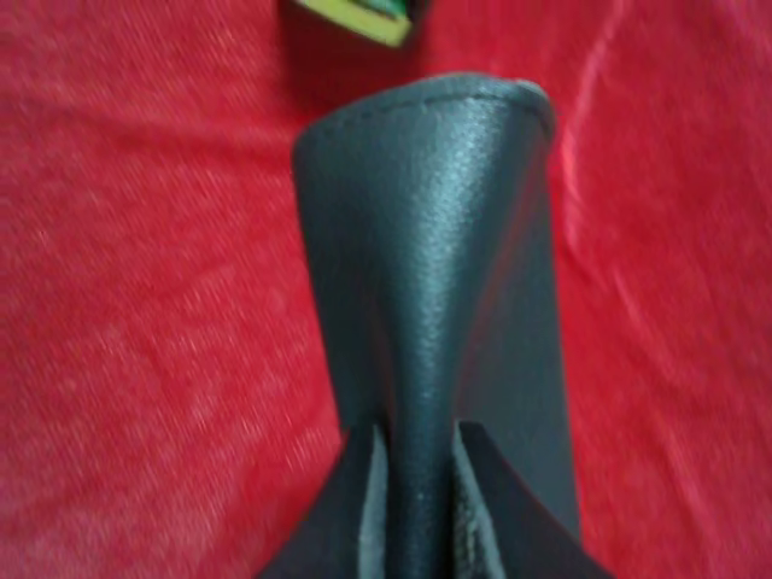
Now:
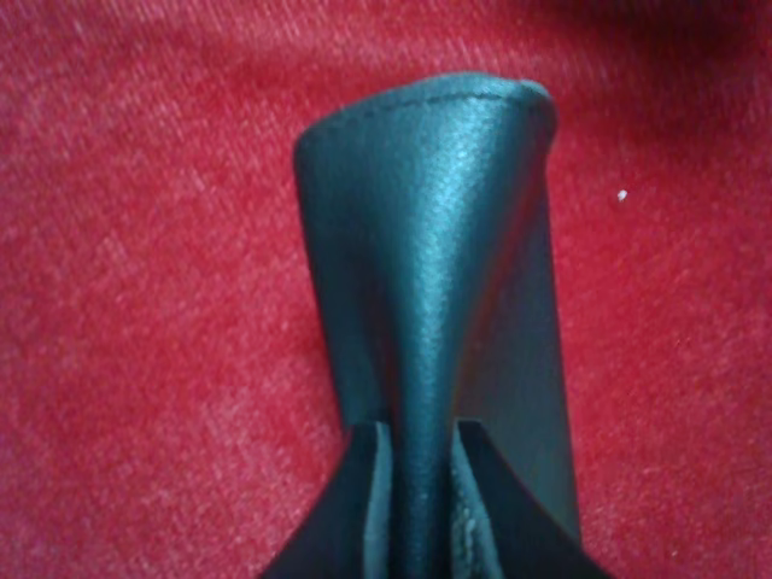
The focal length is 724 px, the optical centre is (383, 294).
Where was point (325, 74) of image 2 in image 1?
[172, 145]
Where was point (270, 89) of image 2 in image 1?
[140, 152]
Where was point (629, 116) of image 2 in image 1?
hidden
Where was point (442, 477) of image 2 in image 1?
on the gripper
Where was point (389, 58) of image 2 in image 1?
[209, 138]
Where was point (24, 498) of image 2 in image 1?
out of view
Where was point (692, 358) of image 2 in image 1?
hidden
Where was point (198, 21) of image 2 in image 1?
[97, 113]
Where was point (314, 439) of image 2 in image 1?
[164, 354]
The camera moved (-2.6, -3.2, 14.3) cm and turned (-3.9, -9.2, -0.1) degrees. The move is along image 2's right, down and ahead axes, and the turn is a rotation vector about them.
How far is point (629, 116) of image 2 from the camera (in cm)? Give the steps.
Match in image 1: hidden, so can't triangulate
Depth ≈ 18.1 cm
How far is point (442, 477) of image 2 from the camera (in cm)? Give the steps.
Match in image 1: it moves with the camera, so can't triangulate
Depth ≈ 10.5 cm
